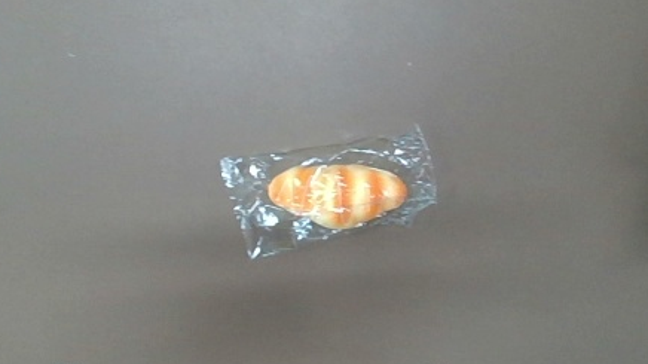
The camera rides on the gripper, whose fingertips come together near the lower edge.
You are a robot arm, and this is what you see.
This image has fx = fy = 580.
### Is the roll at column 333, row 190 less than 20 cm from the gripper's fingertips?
no

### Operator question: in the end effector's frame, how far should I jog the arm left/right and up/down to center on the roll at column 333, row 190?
5.6 cm to the right and 3.9 cm down

